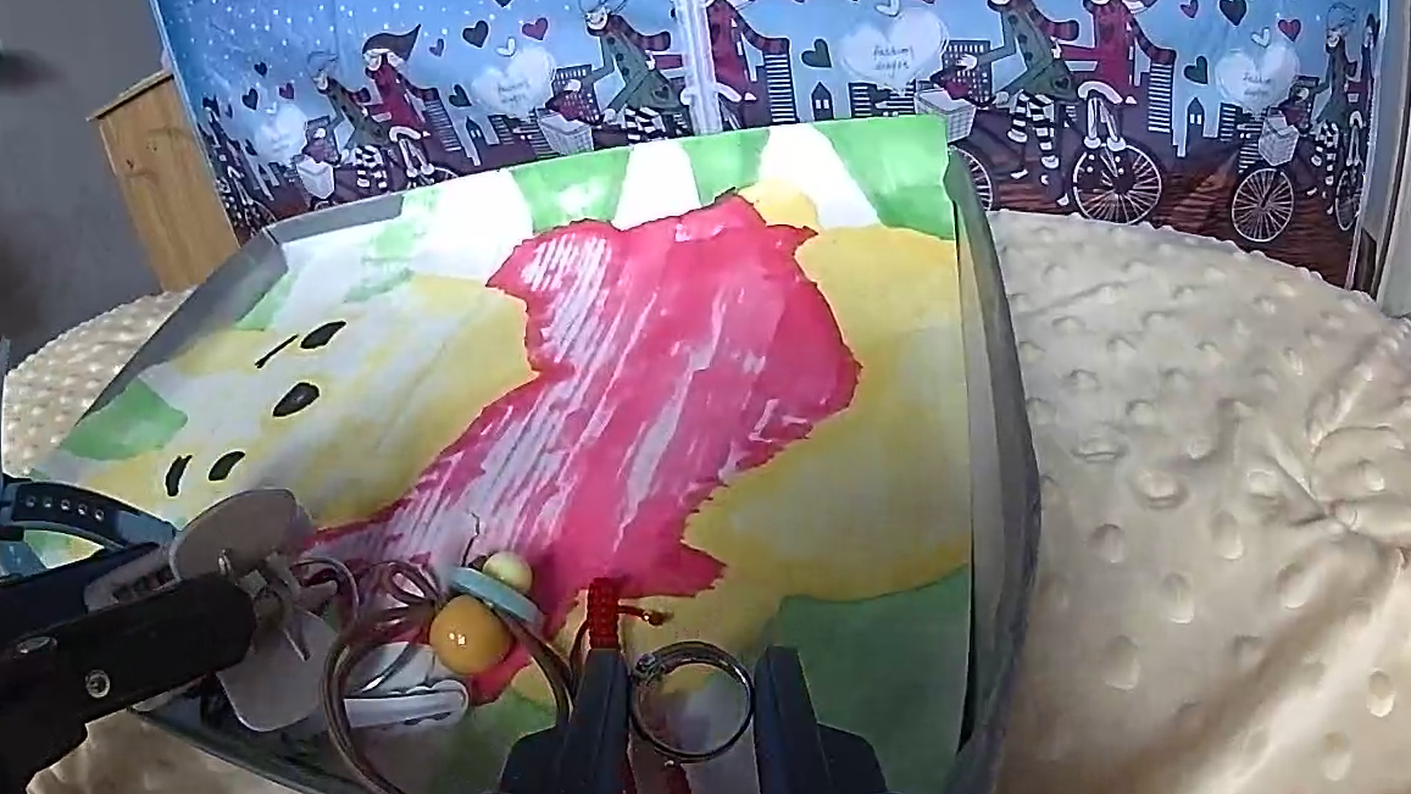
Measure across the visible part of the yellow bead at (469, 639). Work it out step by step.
Real span ~ 1.8 cm
Edge pixels: (439, 609), (495, 665)
Span in pixels = sqrt((495 - 439)**2 + (665 - 609)**2) = 79 px
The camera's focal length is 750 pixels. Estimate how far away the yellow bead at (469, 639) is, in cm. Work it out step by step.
Depth = focal length * real span / span in pixels = 750 * 1.8 / 79 = 17.1 cm
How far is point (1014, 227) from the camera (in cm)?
25.9
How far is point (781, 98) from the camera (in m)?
0.637
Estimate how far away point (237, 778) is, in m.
0.160
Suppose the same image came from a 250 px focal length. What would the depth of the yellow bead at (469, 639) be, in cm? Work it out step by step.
Depth = focal length * real span / span in pixels = 250 * 1.8 / 79 = 5.7 cm
